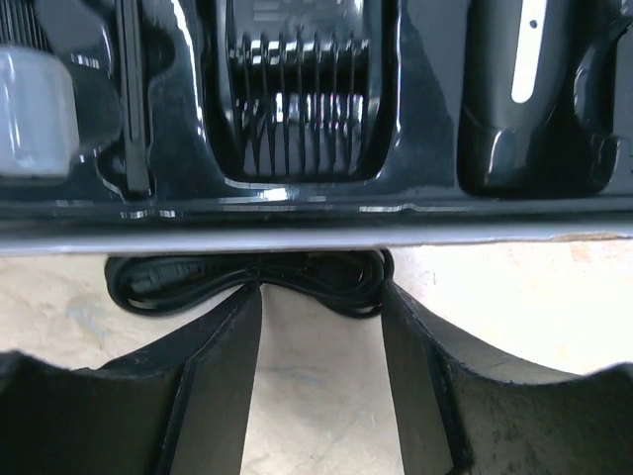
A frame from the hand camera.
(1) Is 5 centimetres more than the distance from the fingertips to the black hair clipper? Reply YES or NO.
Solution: NO
